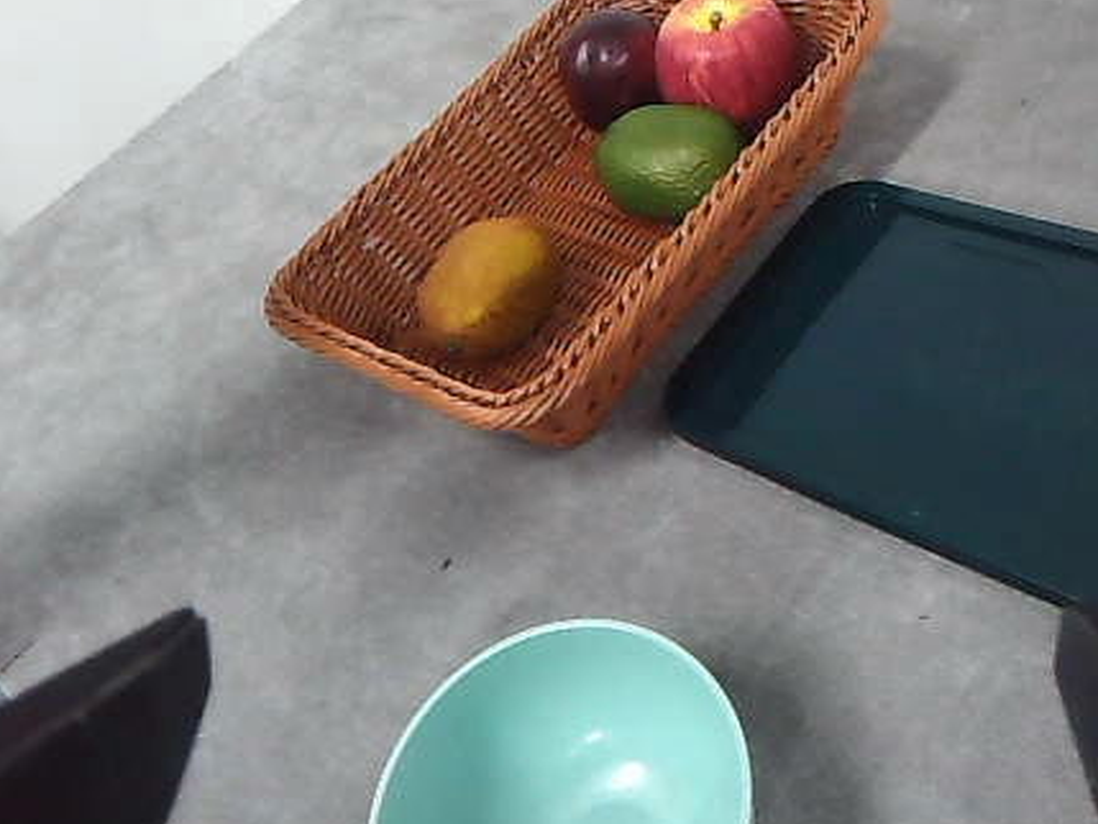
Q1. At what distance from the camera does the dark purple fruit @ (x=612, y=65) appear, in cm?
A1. 57cm

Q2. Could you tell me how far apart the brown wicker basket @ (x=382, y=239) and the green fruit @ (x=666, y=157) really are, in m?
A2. 0.15m

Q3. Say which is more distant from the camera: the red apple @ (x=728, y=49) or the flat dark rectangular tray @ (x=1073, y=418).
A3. the red apple

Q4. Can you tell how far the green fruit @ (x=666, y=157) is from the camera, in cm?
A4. 52cm

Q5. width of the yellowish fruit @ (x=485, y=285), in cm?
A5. 6cm

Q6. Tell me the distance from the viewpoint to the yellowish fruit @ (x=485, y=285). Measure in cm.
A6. 51cm

